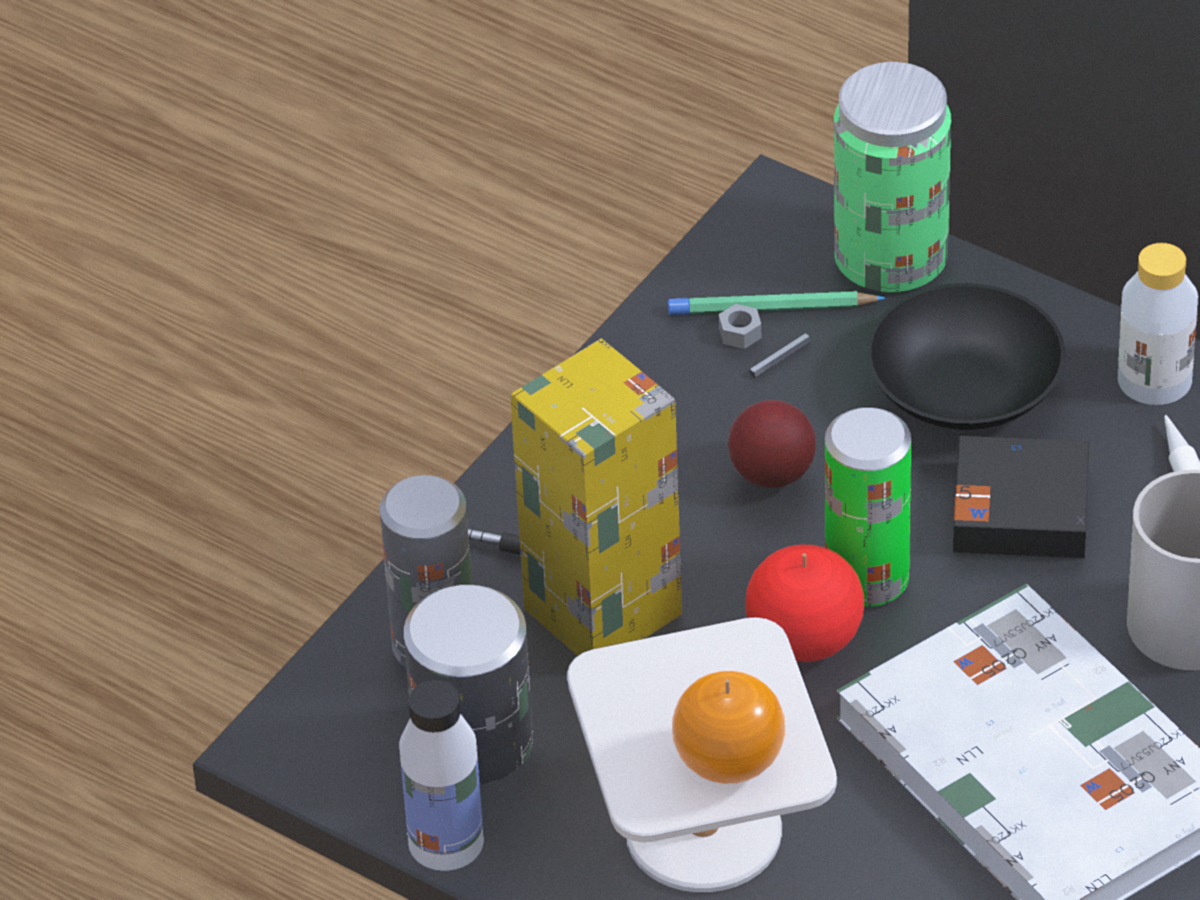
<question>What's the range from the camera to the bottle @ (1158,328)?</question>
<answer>Around 333 centimetres.</answer>
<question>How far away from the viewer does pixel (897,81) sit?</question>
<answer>Around 339 centimetres.</answer>
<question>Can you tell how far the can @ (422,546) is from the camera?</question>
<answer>Around 315 centimetres.</answer>
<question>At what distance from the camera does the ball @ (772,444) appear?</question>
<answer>Around 330 centimetres.</answer>
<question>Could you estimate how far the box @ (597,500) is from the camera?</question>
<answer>Around 313 centimetres.</answer>
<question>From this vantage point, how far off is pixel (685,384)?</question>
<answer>Around 341 centimetres.</answer>
